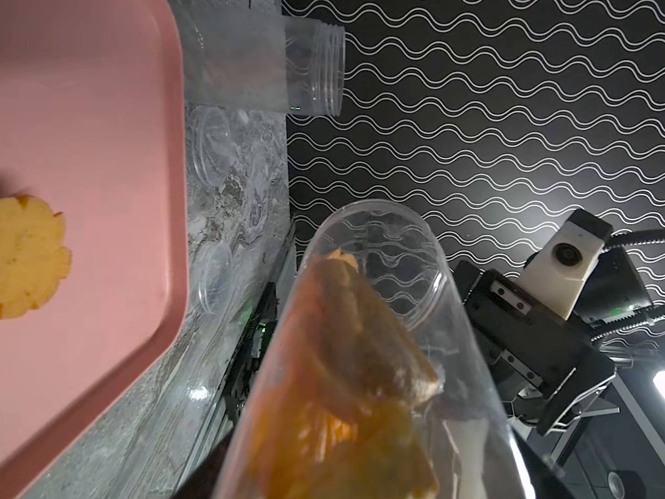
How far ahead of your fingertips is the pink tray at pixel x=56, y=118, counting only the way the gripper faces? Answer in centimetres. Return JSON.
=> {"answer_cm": 10.2}
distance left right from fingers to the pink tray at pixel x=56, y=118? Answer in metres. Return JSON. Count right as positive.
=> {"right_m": -0.144}
